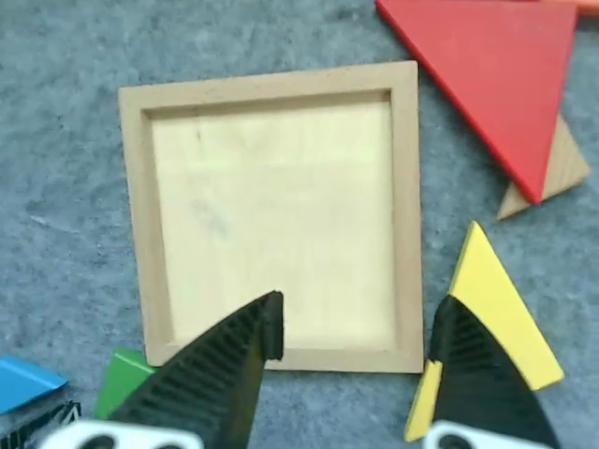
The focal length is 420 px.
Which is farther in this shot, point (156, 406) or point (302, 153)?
point (302, 153)

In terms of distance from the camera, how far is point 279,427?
0.632 ft

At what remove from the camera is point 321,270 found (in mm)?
178

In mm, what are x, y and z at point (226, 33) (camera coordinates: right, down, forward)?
(-34, -79, 175)

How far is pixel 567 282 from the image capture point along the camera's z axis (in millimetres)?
162

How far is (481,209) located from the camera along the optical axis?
165mm

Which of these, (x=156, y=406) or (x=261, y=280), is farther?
(x=261, y=280)

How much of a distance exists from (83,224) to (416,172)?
15.2cm

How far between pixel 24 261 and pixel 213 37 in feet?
0.462

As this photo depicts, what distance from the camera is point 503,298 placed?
16.1cm

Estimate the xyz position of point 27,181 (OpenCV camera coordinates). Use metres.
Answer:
(-0.134, -0.020, 0.200)

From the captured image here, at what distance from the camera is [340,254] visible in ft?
0.574

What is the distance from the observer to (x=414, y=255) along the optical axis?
0.545ft

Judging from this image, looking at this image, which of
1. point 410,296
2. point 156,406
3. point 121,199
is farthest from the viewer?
point 121,199

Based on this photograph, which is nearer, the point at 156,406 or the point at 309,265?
the point at 156,406

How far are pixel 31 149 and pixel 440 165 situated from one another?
0.184m

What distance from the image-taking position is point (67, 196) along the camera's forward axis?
197mm

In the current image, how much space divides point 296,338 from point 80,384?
0.114 metres

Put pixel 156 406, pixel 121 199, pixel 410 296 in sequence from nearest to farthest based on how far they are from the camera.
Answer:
pixel 156 406 < pixel 410 296 < pixel 121 199

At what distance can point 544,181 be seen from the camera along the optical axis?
147 millimetres

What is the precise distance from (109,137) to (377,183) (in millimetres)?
121

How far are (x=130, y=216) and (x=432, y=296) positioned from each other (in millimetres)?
137

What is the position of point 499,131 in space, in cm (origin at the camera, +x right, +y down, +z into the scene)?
(6.6, -3.3, 14.8)
